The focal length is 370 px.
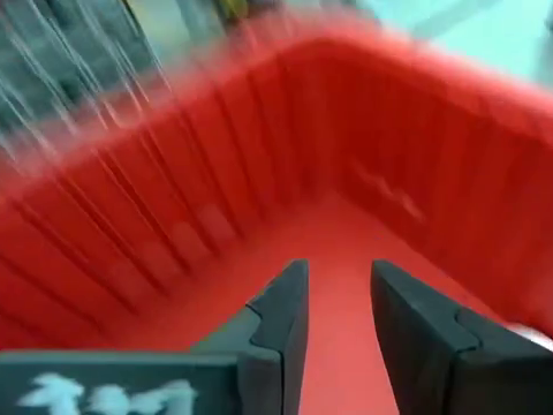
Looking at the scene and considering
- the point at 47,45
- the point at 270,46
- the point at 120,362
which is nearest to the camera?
the point at 120,362

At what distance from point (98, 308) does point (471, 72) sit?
345 millimetres

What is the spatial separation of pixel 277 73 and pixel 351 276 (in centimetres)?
19.6

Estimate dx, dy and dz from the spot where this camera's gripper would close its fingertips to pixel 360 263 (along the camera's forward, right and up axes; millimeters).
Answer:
(252, 64, -36)

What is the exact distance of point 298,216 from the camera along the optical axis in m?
0.407

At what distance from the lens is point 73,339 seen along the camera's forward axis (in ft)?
1.098

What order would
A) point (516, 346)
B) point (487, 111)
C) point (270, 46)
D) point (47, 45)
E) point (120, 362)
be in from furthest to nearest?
point (47, 45) → point (270, 46) → point (487, 111) → point (516, 346) → point (120, 362)

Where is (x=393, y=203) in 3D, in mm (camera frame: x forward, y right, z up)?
(346, 111, 4)

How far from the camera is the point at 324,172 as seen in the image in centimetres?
39.4

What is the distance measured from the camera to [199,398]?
1.41 inches

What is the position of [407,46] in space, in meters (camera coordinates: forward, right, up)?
(0.252, 0.091, 0.112)

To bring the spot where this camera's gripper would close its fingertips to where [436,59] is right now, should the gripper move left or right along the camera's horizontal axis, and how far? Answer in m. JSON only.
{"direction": "right", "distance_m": 0.087}

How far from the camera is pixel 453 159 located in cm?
25.6

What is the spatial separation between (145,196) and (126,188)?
0.057 ft

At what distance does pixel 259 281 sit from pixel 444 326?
31.2cm

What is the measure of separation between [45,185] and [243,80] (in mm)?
159

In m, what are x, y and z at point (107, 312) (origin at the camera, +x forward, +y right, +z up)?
(0.344, -0.151, -0.095)

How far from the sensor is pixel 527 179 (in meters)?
0.213

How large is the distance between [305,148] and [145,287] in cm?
20.1

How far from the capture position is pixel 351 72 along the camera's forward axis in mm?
296

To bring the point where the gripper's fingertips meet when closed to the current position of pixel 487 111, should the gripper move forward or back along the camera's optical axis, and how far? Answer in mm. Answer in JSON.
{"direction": "forward", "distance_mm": 106}

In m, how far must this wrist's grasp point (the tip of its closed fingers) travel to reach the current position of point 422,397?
0.044

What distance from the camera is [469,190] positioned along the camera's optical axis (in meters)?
0.258

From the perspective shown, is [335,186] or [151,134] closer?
[151,134]

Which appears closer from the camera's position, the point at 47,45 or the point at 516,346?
the point at 516,346

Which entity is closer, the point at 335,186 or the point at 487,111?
the point at 487,111

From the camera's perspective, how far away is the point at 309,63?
311 mm
